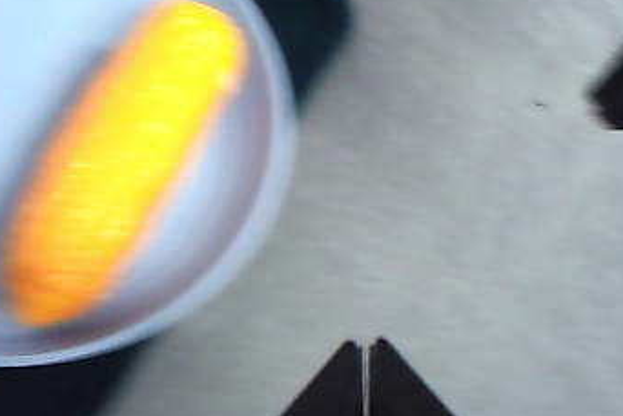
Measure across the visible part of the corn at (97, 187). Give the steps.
Physical size ≈ 13.7 cm
Endpoints: (13, 316), (215, 10)
Size in pixels = √((215 - 13)² + (316 - 10)²) = 367 px
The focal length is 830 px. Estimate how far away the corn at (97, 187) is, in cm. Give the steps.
Depth = focal length · physical size / size in pixels = 830 · 13.7 / 367 = 31.0 cm
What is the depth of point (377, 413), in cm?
10.1
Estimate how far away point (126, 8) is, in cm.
36.7
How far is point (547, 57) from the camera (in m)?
0.446
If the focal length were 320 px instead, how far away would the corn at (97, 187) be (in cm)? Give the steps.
Depth = focal length · physical size / size in pixels = 320 · 13.7 / 367 = 11.9 cm
